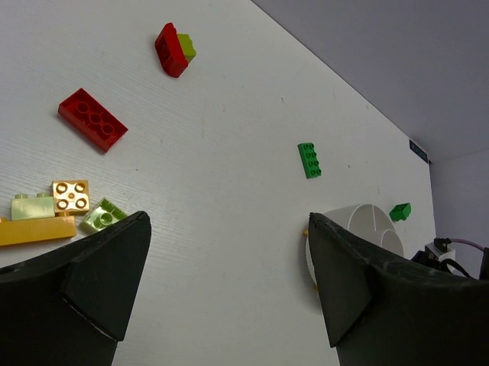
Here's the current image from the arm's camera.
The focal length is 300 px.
### Taking the top-left corner as the origin, which would have the minimum y pixel coordinate, the yellow brick at (51, 228) or the green lego at (306, 149)?
the green lego

### Which is horizontally closer to the image's right edge, the green lego at (306, 149) or the yellow brick at (51, 228)?
the green lego

### Which way, rightward or leftward in the camera's view, must the yellow brick at (51, 228) be slid to knock into the green lego at (306, 149)?
rightward

### Suppose a haze effect is added that grows stronger toward the bottom of the picture; which of the yellow brick at (51, 228) or the green lego at (306, 149) looks hazier?
the yellow brick

